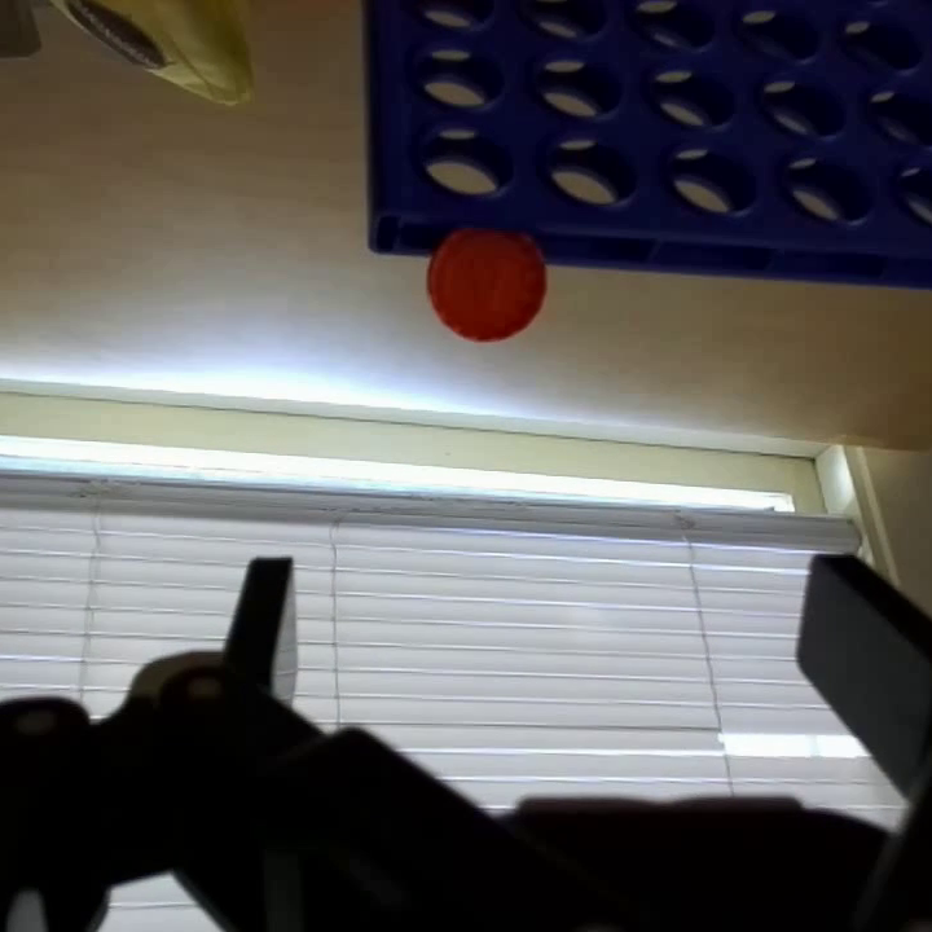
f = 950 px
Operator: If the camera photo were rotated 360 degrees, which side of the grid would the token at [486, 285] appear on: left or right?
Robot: left
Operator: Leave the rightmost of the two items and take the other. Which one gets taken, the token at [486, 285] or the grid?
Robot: the token
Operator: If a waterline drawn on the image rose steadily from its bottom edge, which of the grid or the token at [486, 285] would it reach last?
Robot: the grid
